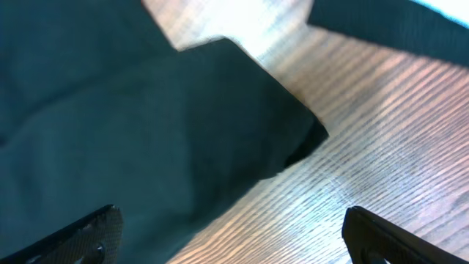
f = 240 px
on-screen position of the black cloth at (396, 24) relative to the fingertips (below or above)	above
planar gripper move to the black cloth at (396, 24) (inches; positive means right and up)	[4, 3]
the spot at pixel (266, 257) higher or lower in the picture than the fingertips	lower
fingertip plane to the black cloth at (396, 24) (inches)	3
